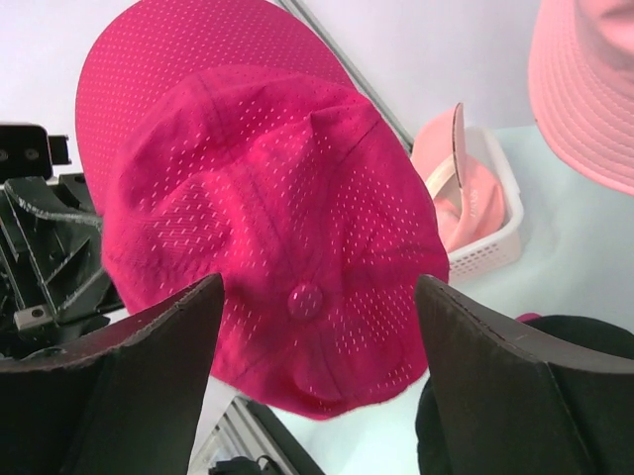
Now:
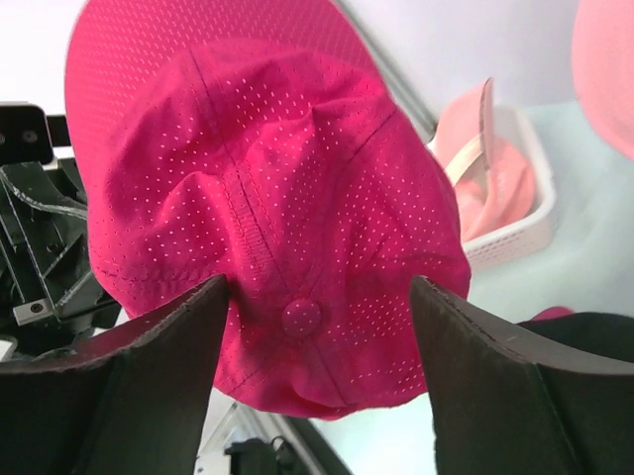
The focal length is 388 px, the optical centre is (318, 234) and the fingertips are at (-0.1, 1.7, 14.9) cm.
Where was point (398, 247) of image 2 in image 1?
[386, 241]
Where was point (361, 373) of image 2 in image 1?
[355, 364]
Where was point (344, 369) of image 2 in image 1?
[340, 359]
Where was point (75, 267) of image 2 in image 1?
[77, 274]
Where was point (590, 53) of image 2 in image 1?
[543, 80]
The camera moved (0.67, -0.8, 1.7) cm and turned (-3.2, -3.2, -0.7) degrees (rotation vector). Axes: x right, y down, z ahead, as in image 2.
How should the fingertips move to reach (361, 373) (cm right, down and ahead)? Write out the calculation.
In image 1: (355, 364)
Lens distortion: small
Corrected for the turn = (355, 364) rotated by (3.2, 3.2, 0.7) degrees = (375, 342)
Shift in y = 342 − 373 = -31 px
Pixels from centre = 342 − 234 = 108 px
Depth = (focal length × move down − pixels from centre × move ahead) / shift = (388 × (-0.8) − 108 × 1.7) / (-31) = (-310.4 − 183.6) / (-31) = -494 / (-31) = 15.9 cm
Right of the camera = (x − centre x) × depth / focal length = (361 − 318) × 15.9 / 388 = 1.8 cm
Down from the camera = (y − centre y) × depth / focal length = (373 − 234) × 15.9 / 388 = 5.7 cm
From the fingertips = (right, down, depth) − fingertips = (1.8, 5.7, 15.9) − (-0.1, 1.7, 14.9) = (1.9, 4.0, 1.0) cm
Between the fingers? no
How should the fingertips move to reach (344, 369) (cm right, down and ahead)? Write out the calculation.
In image 1: (340, 359)
Lens distortion: small
Corrected for the turn = (340, 359) rotated by (3.2, 3.2, 0.7) degrees = (360, 336)
Shift in y = 336 − 369 = -33 px
Pixels from centre = 336 − 234 = 102 px
Depth = (focal length × move down − pixels from centre × move ahead) / shift = (388 × (-0.8) − 102 × 1.7) / (-33) = (-310.4 − 173.4) / (-33) = -483.8 / (-33) = 14.7 cm
Right of the camera = (x − centre x) × depth / focal length = (344 − 318) × 14.7 / 388 = 1.0 cm
Down from the camera = (y − centre y) × depth / focal length = (369 − 234) × 14.7 / 388 = 5.1 cm
From the fingertips = (right, down, depth) − fingertips = (1.0, 5.1, 14.7) − (-0.1, 1.7, 14.9) = (1.1, 3.4, -0.2) cm
Between the fingers? no
